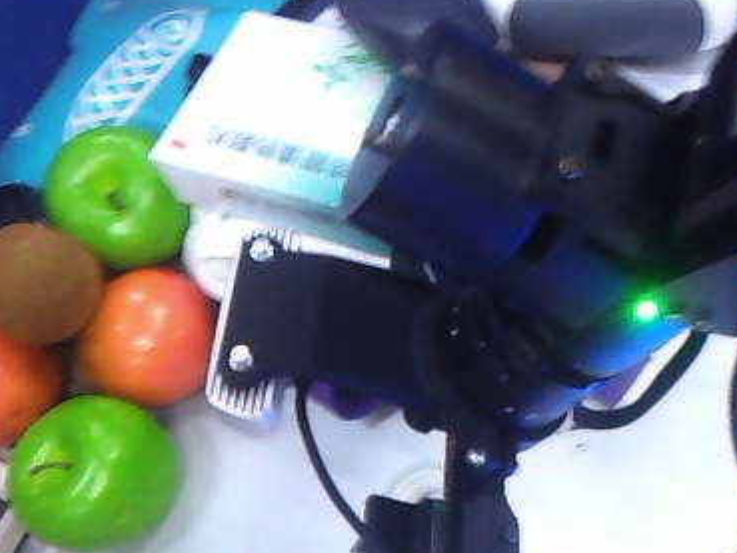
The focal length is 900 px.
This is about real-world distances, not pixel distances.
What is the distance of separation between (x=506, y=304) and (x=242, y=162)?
0.724ft

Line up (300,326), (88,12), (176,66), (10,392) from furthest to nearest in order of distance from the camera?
(88,12), (176,66), (10,392), (300,326)

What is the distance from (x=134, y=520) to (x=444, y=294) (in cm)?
24.5

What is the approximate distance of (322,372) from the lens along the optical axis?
0.989ft

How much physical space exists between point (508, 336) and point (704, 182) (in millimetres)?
93

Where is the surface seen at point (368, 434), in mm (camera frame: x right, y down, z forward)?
(0, 85, 484)

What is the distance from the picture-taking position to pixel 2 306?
18.56 inches

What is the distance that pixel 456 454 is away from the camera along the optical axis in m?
0.314

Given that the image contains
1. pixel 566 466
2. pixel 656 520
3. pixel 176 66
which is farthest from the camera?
pixel 176 66

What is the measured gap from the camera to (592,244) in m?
0.237

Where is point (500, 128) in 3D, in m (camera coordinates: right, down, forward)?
(0.033, -0.037, 0.227)

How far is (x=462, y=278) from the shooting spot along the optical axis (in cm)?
26.5

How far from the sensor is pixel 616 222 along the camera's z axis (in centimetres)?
22.8

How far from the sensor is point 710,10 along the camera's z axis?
440 mm

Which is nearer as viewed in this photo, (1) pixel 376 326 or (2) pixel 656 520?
(1) pixel 376 326

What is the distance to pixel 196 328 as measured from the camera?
505mm

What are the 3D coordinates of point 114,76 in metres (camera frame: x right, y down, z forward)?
(-0.158, -0.125, 0.601)

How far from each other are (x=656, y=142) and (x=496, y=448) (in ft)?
0.419

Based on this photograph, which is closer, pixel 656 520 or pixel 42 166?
pixel 656 520

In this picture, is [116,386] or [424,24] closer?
[424,24]

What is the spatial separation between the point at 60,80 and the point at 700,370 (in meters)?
0.455

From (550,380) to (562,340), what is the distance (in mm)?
19

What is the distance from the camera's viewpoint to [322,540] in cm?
46.4
